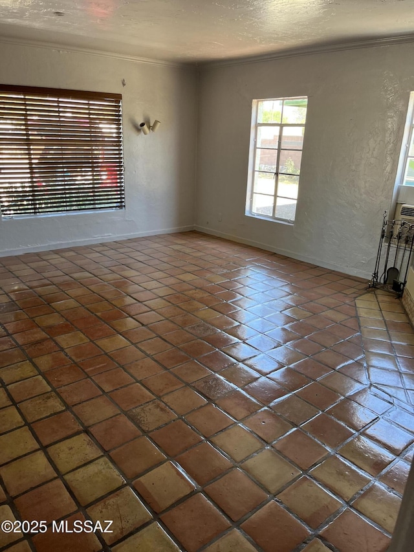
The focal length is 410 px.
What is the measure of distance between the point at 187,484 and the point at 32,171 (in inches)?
191

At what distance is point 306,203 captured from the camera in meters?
5.59

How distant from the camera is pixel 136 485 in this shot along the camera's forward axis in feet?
6.54

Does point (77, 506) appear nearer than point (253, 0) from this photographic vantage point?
Yes

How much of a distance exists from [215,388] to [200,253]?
11.3 feet

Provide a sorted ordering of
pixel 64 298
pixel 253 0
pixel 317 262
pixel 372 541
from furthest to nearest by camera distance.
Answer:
1. pixel 317 262
2. pixel 64 298
3. pixel 253 0
4. pixel 372 541

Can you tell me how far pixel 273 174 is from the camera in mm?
6102

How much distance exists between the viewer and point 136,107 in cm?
627

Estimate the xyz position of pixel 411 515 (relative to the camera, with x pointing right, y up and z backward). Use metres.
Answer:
(0.59, -0.70, -1.18)

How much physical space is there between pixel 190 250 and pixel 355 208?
2.43 metres

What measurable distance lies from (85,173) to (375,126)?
400 centimetres

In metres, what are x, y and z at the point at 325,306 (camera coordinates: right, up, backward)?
(1.24, -0.32, -4.27)

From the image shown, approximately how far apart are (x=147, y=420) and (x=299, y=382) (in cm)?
111

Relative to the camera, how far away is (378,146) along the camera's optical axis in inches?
186

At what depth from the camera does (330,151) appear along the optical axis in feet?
17.0

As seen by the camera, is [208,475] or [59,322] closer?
[208,475]

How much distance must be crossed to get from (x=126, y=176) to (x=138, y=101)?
45.5 inches

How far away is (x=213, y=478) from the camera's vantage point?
205cm

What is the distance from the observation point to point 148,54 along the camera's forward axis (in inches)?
228

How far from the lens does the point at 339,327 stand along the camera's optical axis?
149 inches

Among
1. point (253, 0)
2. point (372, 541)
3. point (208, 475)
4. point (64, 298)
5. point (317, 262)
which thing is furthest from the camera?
point (317, 262)

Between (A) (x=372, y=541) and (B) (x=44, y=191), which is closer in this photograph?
(A) (x=372, y=541)

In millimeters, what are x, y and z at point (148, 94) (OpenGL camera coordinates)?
(-915, 2832, -6348)
